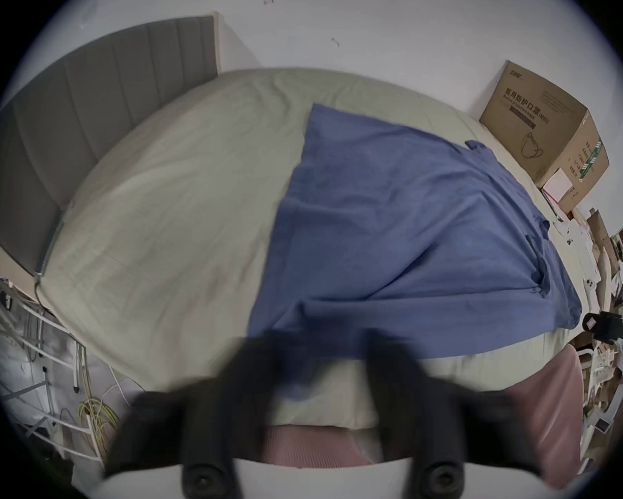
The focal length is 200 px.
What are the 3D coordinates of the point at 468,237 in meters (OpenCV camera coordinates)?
(0.203, -0.016, 0.205)

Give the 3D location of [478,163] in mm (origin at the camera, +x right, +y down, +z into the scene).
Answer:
(380, -199, 318)

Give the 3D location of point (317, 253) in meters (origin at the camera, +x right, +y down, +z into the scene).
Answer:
(0.006, 0.004, 0.182)

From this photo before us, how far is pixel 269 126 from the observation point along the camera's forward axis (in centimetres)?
30.7

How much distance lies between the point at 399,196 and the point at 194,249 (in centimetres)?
24.3

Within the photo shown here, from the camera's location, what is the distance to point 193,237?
180 millimetres

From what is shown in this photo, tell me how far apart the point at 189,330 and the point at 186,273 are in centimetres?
5.2

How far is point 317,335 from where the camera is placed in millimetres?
140

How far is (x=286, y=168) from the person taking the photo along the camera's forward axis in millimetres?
244

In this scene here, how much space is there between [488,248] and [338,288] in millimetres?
227

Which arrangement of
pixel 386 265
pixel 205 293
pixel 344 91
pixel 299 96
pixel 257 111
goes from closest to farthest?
pixel 205 293, pixel 386 265, pixel 257 111, pixel 299 96, pixel 344 91

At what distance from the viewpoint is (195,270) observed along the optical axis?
16.2cm

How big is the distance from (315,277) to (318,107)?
386 millimetres

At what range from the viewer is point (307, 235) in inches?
7.51

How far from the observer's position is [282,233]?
190 mm

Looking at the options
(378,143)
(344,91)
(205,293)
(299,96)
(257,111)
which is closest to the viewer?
(205,293)

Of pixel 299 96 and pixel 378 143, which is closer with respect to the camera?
pixel 378 143

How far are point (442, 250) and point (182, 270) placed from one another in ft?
0.869

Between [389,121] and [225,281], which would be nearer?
[225,281]

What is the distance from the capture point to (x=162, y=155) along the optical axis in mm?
258

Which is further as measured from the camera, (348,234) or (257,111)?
(257,111)

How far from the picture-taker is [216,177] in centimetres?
22.8

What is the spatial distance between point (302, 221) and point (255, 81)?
2.154ft
